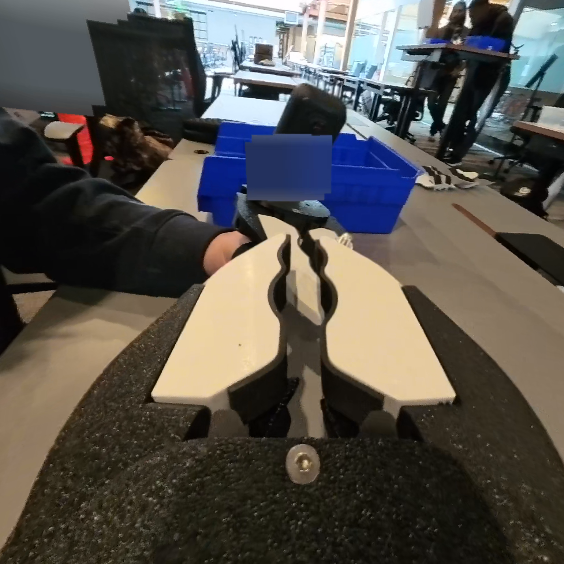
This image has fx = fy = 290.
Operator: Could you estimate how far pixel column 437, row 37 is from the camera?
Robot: 112.4 inches
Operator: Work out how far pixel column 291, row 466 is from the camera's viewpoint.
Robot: 2.0 inches
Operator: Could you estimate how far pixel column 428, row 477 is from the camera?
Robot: 1.9 inches
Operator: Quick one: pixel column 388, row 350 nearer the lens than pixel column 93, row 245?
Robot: yep
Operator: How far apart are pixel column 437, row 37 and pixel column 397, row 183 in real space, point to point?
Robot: 151.3 inches
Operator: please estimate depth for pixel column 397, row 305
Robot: 3.3 inches
